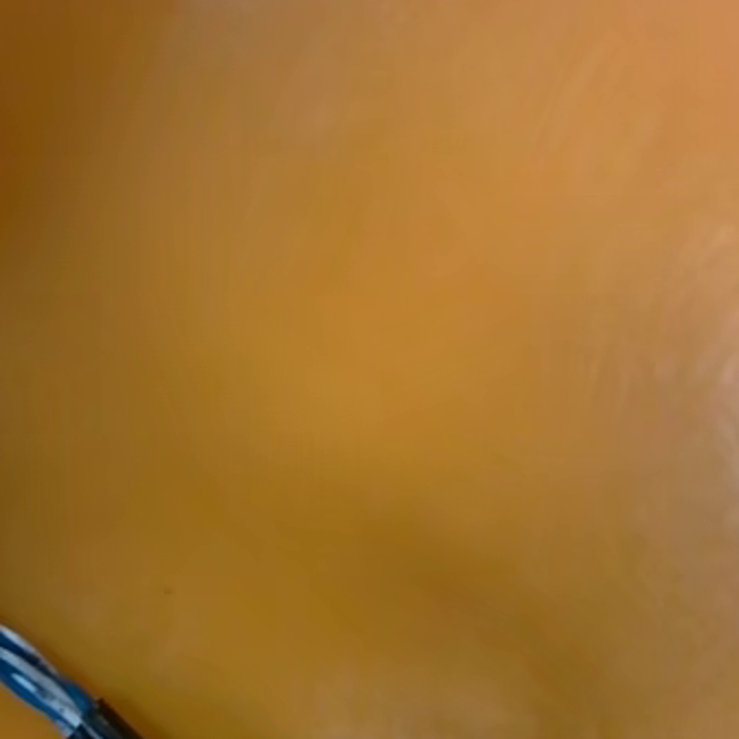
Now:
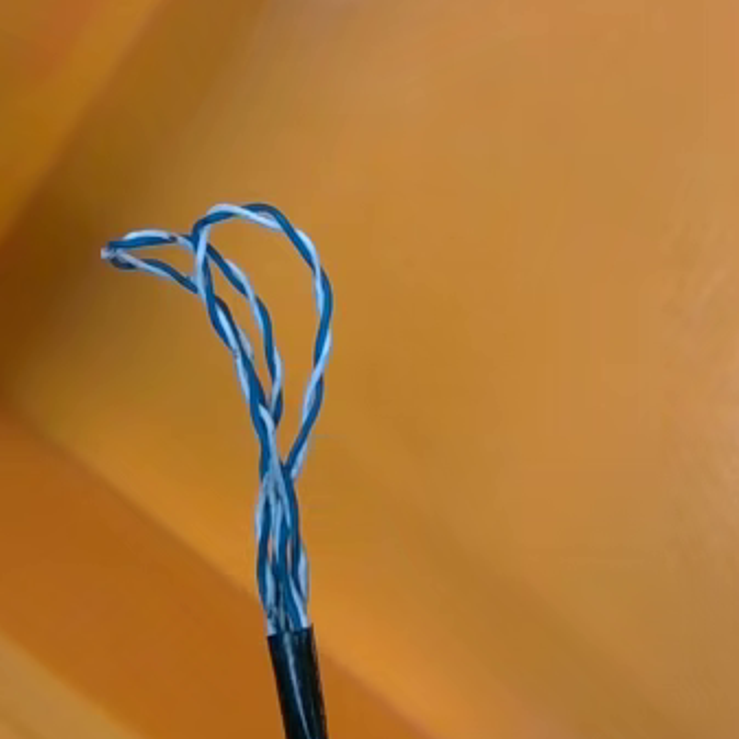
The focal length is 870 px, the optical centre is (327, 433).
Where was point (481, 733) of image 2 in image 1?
out of view
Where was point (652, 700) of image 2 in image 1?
out of view
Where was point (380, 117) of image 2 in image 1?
[486, 185]
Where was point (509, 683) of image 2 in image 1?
out of view
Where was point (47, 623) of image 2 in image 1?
out of view
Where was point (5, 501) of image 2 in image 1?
out of view
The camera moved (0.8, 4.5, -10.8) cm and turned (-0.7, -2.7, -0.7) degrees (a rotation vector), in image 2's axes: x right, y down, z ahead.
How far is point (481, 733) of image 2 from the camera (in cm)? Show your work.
Match in image 1: out of view, so can't triangulate
Depth by eye: about 23.1 cm
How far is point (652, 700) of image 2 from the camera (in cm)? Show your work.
Match in image 1: out of view, so can't triangulate
Depth by eye: about 22.2 cm
